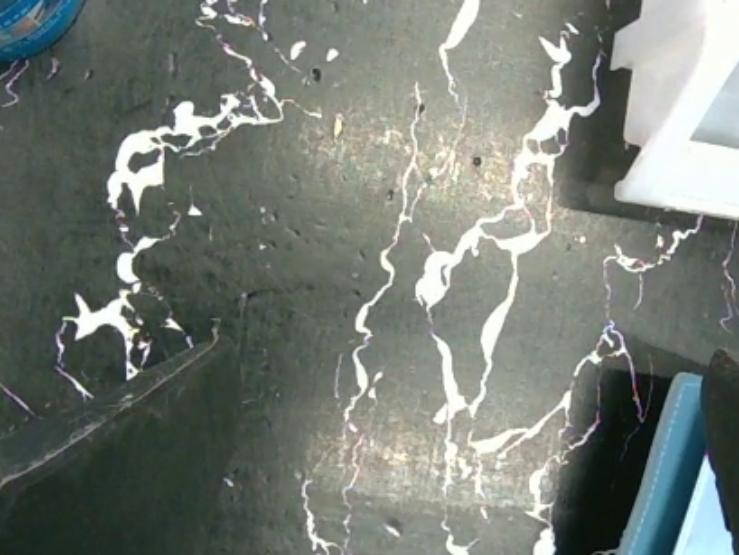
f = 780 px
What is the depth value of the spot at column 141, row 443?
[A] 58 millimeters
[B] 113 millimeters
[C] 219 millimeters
B
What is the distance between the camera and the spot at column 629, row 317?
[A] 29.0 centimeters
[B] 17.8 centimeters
A
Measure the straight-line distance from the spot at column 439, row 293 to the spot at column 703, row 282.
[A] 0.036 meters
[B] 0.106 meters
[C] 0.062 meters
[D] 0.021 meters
B
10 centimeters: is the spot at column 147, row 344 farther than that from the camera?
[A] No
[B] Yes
B
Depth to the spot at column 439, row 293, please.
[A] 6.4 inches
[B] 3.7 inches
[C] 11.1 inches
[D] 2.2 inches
C
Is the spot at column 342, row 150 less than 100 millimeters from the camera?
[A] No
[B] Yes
A
